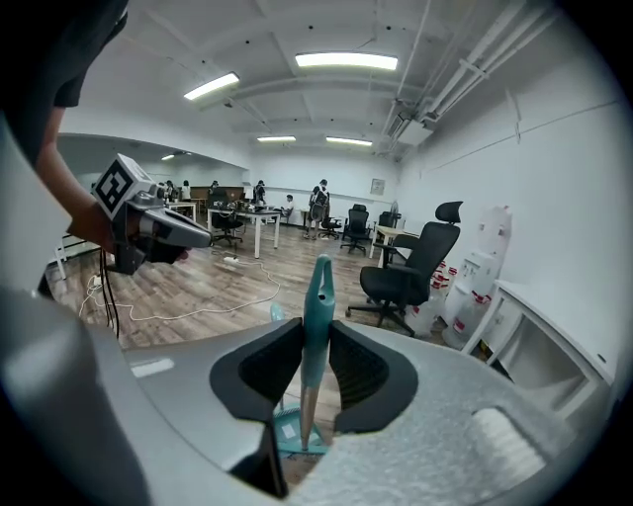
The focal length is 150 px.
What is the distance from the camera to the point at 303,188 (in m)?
5.21

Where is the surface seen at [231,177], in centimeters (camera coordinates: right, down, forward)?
(-353.5, -305.4, 543.9)

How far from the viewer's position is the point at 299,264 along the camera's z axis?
239.0 cm

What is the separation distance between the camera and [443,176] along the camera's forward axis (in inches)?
76.94

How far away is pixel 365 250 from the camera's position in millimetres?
3586

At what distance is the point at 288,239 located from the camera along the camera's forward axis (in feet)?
12.46

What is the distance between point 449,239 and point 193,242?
1.31 metres

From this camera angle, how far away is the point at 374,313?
1411 millimetres

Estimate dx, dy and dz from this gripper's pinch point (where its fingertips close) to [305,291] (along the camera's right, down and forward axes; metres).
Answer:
(-0.119, 0.426, 1.583)

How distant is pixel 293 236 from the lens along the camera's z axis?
4130 mm

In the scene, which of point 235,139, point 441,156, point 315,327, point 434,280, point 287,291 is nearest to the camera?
point 315,327

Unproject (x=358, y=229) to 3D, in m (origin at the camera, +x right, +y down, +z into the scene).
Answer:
(1.054, -0.498, 3.596)

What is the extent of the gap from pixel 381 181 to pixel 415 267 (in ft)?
14.76

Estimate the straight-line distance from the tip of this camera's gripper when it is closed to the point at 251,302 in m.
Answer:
1.45

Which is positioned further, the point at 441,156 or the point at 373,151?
the point at 373,151

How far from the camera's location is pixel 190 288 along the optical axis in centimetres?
131.3

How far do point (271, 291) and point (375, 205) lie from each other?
4.64 meters

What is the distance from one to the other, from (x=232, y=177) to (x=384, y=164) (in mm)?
5893

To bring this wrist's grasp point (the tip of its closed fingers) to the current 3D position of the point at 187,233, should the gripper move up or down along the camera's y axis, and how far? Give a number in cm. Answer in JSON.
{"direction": "up", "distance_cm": 7.6}

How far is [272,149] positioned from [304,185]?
6.365ft

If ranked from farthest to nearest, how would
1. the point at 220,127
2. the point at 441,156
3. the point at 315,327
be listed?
the point at 220,127 > the point at 441,156 > the point at 315,327

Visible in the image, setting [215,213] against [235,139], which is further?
[235,139]

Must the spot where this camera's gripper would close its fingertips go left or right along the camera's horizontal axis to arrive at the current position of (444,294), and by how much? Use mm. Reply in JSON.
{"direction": "right", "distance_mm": 1157}

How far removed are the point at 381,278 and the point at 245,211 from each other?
7.011 ft

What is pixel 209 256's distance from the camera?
2.14m

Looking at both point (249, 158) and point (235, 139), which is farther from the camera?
point (249, 158)

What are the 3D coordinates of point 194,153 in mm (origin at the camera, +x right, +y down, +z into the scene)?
(-3344, -2650, 2992)
